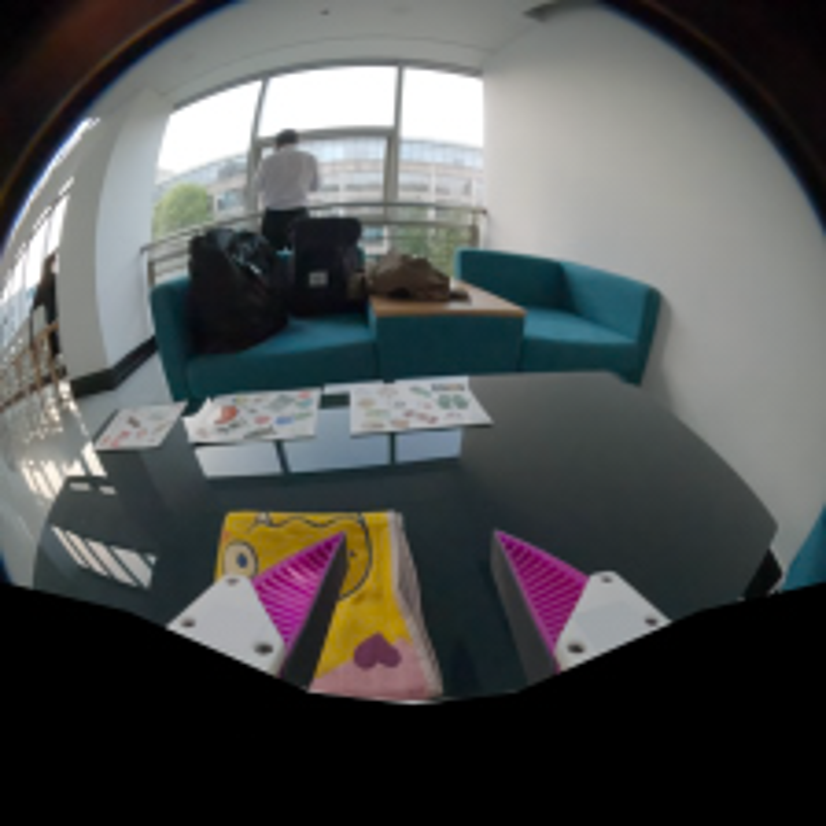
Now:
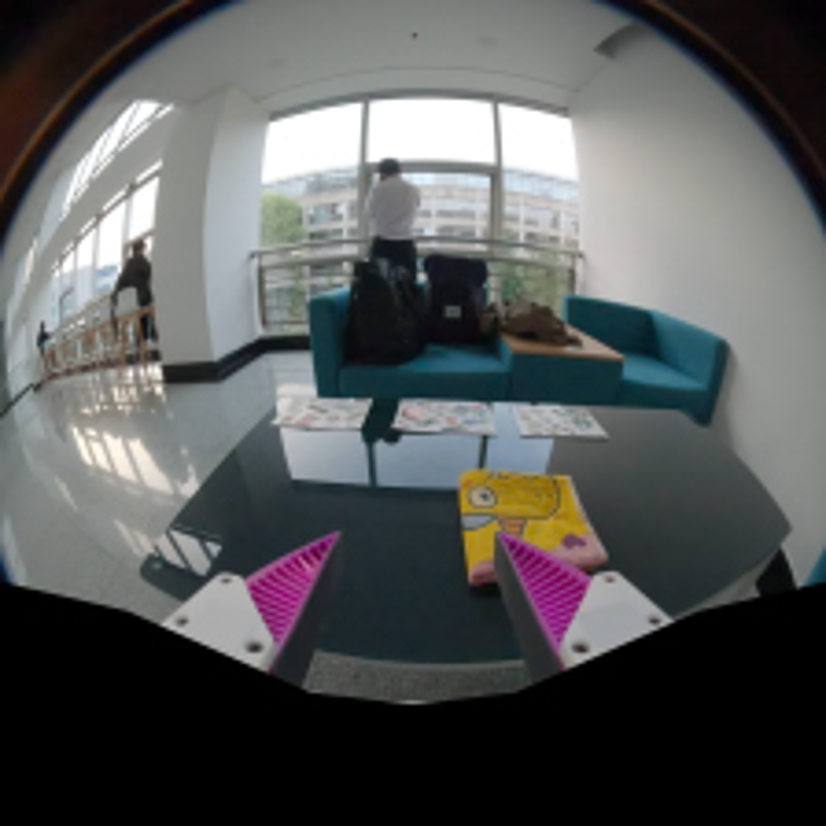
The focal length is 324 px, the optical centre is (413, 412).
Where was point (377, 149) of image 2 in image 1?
[274, 123]
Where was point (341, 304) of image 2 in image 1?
[181, 288]
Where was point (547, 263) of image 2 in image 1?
[447, 222]
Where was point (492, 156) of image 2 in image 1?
[391, 119]
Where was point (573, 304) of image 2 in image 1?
[466, 257]
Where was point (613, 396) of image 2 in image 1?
[515, 359]
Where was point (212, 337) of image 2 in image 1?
[105, 343]
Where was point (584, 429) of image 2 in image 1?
[454, 412]
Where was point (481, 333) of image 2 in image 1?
[350, 299]
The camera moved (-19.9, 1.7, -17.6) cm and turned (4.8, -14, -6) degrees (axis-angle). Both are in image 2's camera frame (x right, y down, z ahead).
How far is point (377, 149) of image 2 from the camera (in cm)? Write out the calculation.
In image 1: (274, 123)
Lens distortion: too large to triangulate
Depth by eye: about 232.9 cm
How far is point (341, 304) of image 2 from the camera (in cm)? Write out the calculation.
In image 1: (181, 288)
Lens distortion: too large to triangulate
Depth by eye: about 107.8 cm
